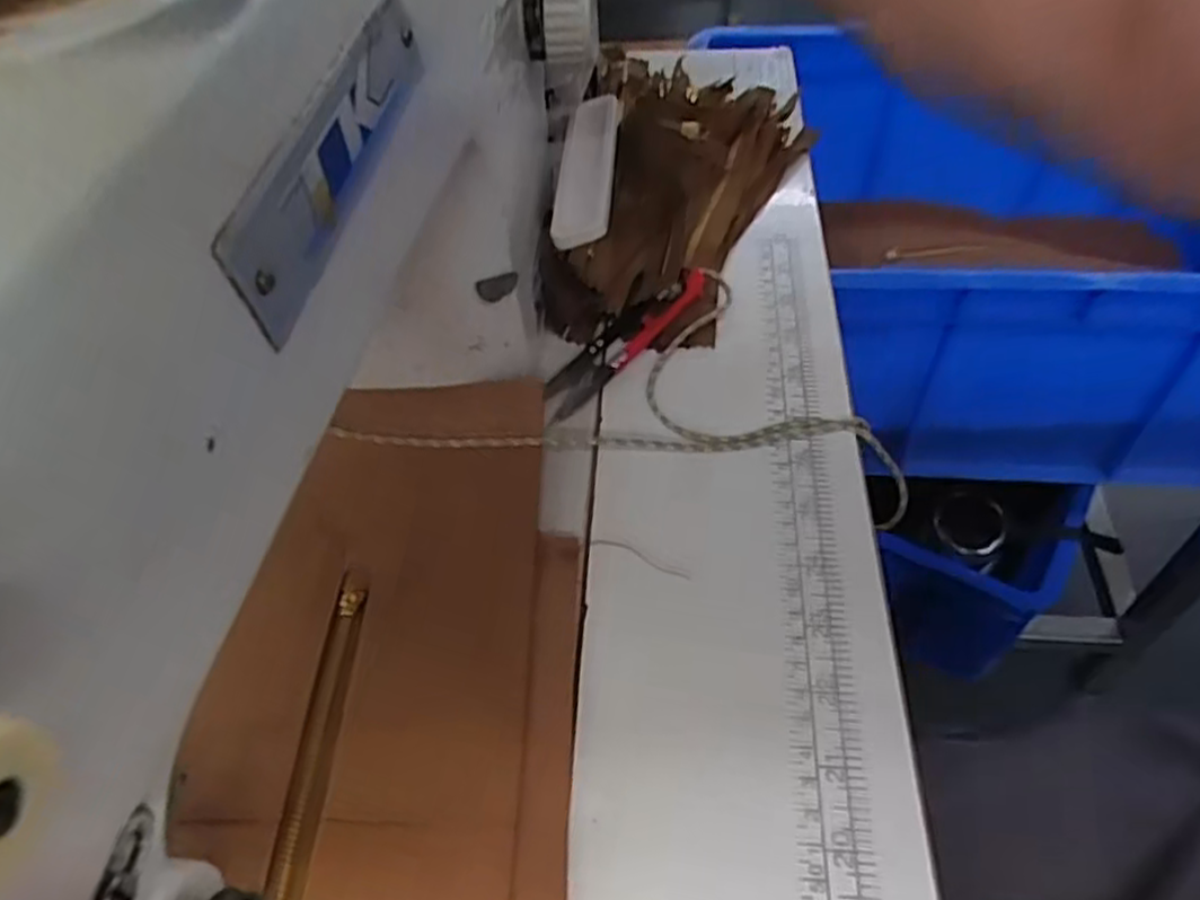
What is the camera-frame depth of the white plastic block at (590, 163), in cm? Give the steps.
Opposite edges: (595, 97), (577, 248)
Actual span parallel to the image plane ≈ 7.0 cm
Span in pixels = sqrt((595 - 577)^2 + (248 - 97)^2) = 152 px
Focal length ≈ 850 px
Distance = focal length * actual span / span in pixels = 850 * 7.0 / 152 = 39.1 cm
